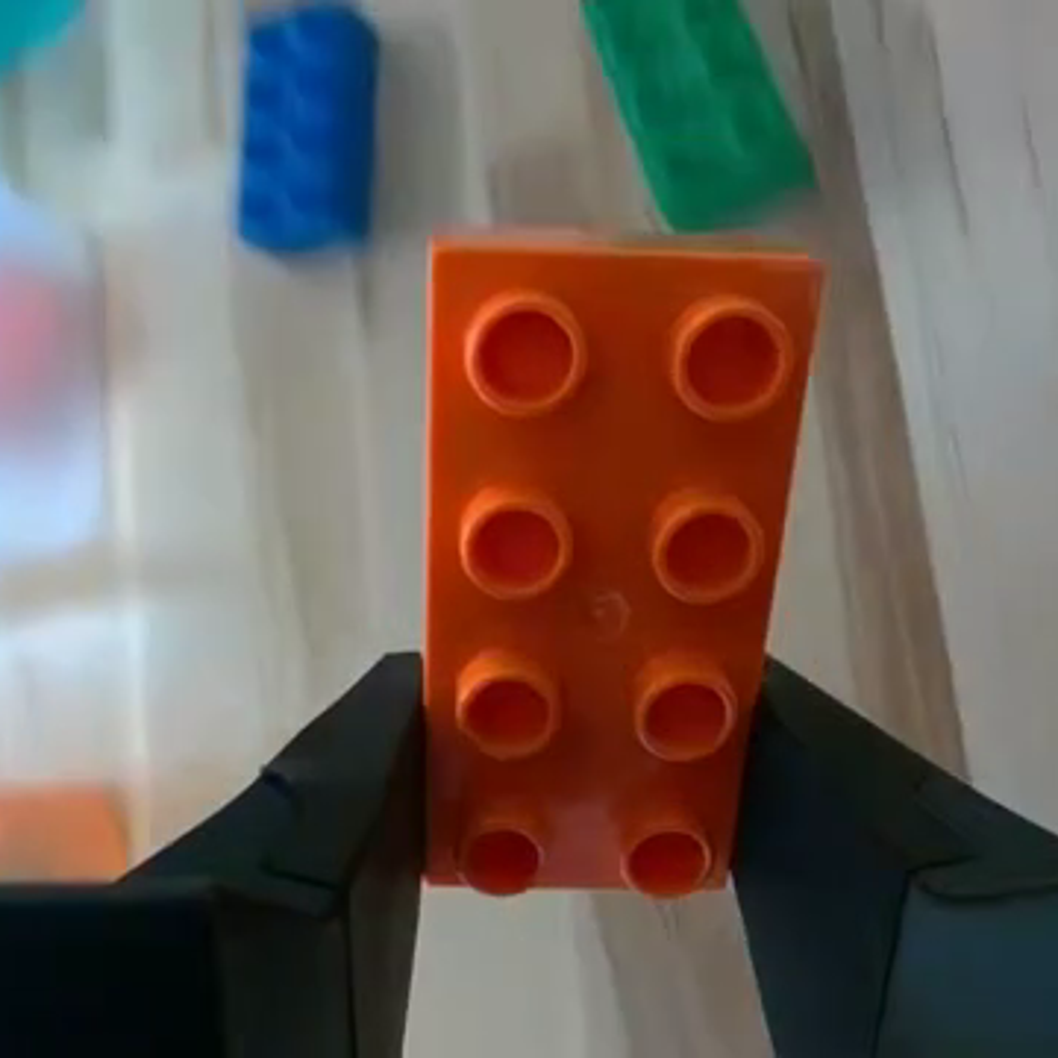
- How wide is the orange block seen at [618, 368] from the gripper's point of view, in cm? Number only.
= 3.0
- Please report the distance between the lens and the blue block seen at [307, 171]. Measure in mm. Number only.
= 248
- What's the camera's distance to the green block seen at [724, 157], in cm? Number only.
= 19.4
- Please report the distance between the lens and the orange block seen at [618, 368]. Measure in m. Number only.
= 0.076
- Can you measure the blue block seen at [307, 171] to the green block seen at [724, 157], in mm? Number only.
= 111
